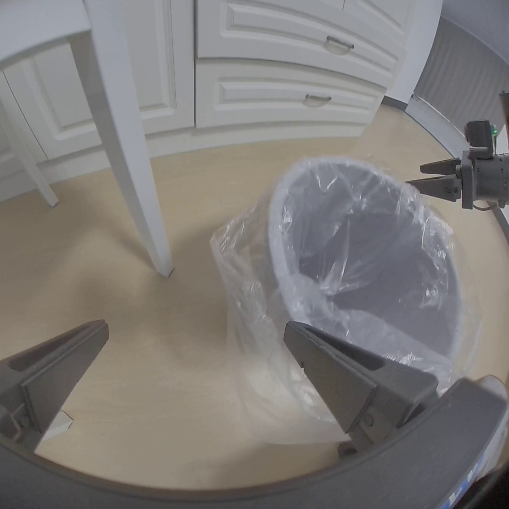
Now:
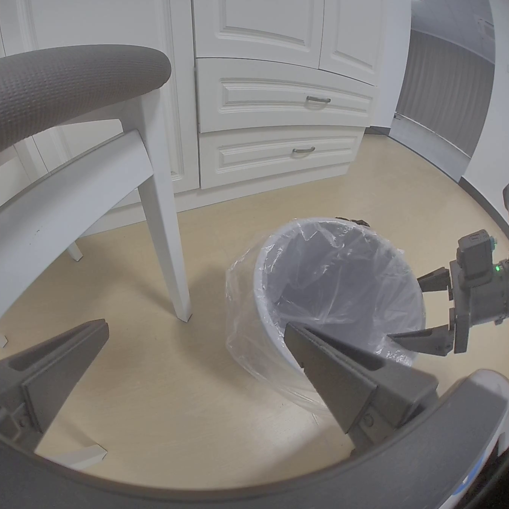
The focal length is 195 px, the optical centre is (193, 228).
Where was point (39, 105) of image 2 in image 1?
moved
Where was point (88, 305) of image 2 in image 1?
[60, 255]
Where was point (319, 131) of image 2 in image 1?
[337, 80]
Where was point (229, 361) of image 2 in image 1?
[213, 326]
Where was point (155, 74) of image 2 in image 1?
moved
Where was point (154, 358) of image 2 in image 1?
[127, 317]
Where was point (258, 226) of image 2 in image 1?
[259, 175]
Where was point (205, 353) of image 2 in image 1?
[186, 315]
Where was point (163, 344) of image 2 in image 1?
[139, 301]
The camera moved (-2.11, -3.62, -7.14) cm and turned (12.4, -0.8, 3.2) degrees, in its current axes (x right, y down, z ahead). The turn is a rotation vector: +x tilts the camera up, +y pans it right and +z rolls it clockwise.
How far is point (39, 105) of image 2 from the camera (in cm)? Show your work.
In image 1: it moved, so can't triangulate
Estimated depth: about 4.9 cm
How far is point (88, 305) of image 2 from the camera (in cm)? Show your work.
In image 1: (60, 255)
Lens distortion: too large to triangulate
Estimated depth: about 43.0 cm
